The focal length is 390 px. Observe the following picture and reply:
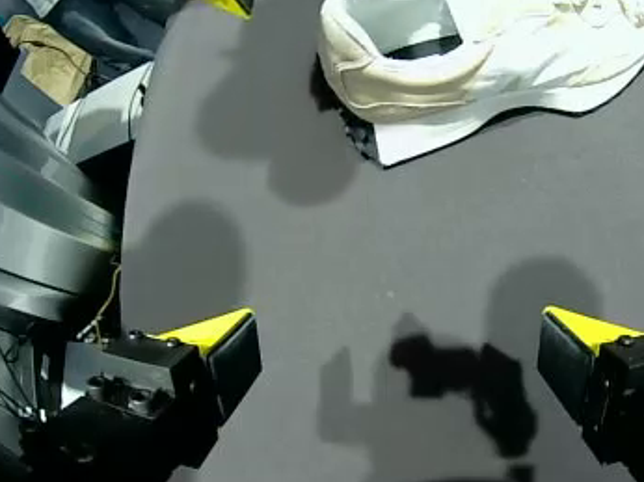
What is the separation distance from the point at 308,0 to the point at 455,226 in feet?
0.946

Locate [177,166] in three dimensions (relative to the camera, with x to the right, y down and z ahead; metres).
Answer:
(-0.141, -0.066, 0.359)

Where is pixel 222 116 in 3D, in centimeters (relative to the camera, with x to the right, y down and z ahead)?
(-9.8, -11.4, 35.6)

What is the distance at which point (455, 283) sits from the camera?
24.5cm

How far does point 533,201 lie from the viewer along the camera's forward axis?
0.777 ft

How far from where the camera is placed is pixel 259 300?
0.958ft

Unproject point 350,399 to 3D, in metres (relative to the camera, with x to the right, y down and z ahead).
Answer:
(0.015, 0.107, 0.250)

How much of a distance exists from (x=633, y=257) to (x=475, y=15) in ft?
0.617

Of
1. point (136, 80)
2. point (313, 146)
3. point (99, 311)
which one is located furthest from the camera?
point (136, 80)

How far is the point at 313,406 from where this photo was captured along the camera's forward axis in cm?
25.8

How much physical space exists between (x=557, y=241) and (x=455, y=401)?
0.124m

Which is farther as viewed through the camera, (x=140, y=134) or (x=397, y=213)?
(x=140, y=134)

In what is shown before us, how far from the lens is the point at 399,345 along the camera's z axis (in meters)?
0.248

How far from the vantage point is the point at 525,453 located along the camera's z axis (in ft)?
0.657

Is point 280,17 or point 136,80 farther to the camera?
point 136,80

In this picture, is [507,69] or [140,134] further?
[140,134]

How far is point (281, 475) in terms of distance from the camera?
252 mm

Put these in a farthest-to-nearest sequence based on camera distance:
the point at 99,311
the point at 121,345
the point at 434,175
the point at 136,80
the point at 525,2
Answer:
the point at 136,80, the point at 99,311, the point at 434,175, the point at 525,2, the point at 121,345

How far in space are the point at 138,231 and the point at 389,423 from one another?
0.910 ft

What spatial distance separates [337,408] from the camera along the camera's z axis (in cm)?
25.2

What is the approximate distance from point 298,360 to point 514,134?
223 mm

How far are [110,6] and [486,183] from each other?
122.3cm

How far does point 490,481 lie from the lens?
0.668 ft
